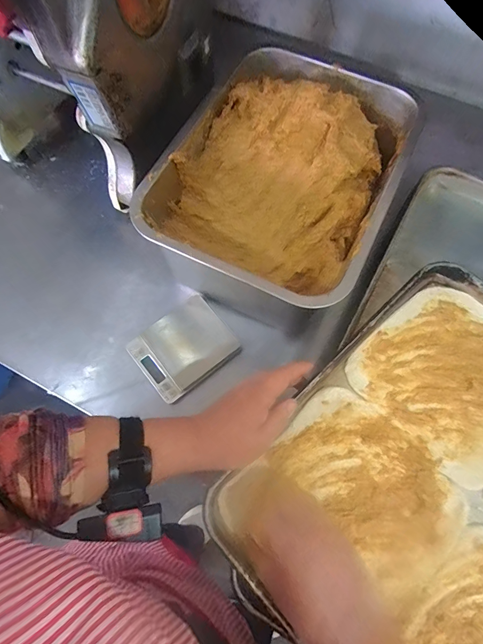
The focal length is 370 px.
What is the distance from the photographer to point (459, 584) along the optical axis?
1.111 feet

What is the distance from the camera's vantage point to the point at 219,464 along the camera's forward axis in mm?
333

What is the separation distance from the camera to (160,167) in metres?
0.436

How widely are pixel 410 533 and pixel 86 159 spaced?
694 mm

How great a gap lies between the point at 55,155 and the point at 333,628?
0.733m

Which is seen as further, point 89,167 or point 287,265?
point 89,167

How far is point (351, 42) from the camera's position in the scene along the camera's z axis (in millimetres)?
733

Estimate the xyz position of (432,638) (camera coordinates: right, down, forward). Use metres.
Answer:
(0.170, 0.281, 0.323)

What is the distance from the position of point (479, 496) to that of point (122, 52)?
562 mm

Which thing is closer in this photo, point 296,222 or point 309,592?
point 309,592

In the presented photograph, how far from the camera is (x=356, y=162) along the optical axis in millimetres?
490

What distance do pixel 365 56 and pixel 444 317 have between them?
605 millimetres

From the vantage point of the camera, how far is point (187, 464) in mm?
326

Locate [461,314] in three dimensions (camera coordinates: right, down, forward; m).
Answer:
(0.260, -0.009, 0.438)

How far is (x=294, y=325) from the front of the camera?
52.1 centimetres

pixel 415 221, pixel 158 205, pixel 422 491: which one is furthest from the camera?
pixel 415 221

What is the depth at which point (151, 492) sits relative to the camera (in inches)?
40.67

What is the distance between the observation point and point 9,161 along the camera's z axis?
1.992 feet

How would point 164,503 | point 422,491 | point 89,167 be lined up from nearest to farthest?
point 422,491, point 89,167, point 164,503

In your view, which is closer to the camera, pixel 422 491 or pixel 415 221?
pixel 422 491

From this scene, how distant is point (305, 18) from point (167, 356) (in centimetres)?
73.9

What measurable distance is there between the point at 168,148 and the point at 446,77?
2.002 feet

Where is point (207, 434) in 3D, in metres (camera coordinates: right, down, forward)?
(-0.031, 0.101, 0.328)
